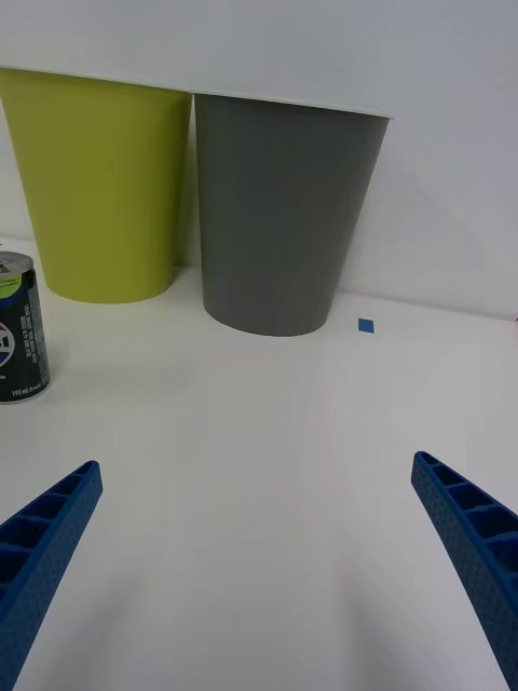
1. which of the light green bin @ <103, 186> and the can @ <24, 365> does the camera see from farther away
The farther one is the light green bin.
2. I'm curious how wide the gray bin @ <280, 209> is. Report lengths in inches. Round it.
Something like 6 in.
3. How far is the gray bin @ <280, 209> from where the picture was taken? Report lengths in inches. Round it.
It's about 16 in away.
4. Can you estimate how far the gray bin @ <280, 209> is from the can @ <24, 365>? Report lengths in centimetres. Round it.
25 cm or so.
